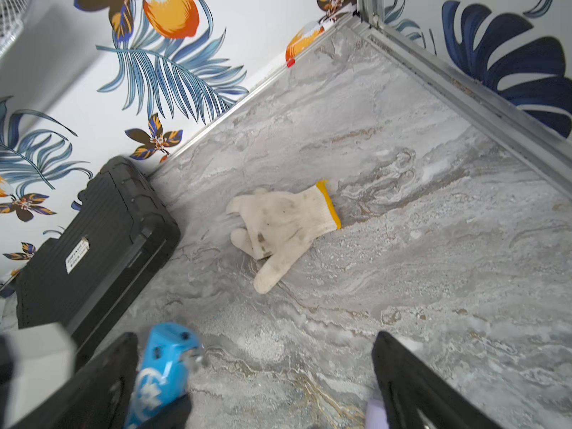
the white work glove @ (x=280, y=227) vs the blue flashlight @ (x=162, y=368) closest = blue flashlight
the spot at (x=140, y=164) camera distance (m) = 0.58
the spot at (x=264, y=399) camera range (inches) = 12
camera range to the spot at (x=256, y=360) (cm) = 32
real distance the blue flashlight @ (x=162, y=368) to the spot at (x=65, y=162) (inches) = 22
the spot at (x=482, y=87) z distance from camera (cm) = 36
